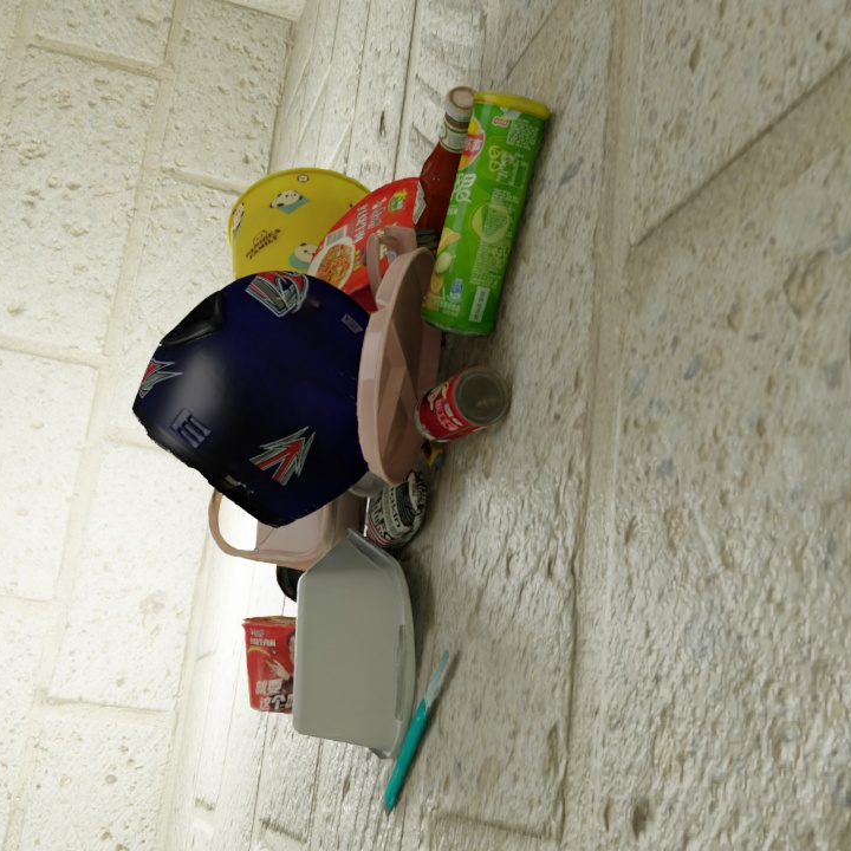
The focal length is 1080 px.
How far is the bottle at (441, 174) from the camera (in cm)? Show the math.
Opposite edges: (461, 85), (420, 245)
Real span ≈ 16.7 cm
Span in the image = √((461 - 420)² + (245 - 85)²) = 165 px
Distance from the camera = focal length × real span / span in the image = 1080 × 16.7 / 165 = 109.3 cm
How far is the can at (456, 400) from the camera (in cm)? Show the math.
Opposite edges: (416, 427), (507, 382)
Real span ≈ 9.4 cm
Span in the image = √((507 - 416)² + (427 - 382)²) = 102 px
Distance from the camera = focal length × real span / span in the image = 1080 × 9.4 / 102 = 99.5 cm
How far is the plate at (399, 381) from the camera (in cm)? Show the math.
Opposite edges: (415, 248), (387, 482)
Real span ≈ 22.8 cm
Span in the image = √((415 - 387)² + (482 - 248)²) = 236 px
Distance from the camera = focal length × real span / span in the image = 1080 × 22.8 / 236 = 104.3 cm
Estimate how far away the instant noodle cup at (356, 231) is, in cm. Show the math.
Opposite edges: (416, 177), (350, 297)
Real span ≈ 16.1 cm
Span in the image = √((416 - 350)² + (297 - 177)²) = 137 px
Distance from the camera = focal length × real span / span in the image = 1080 × 16.1 / 137 = 126.9 cm
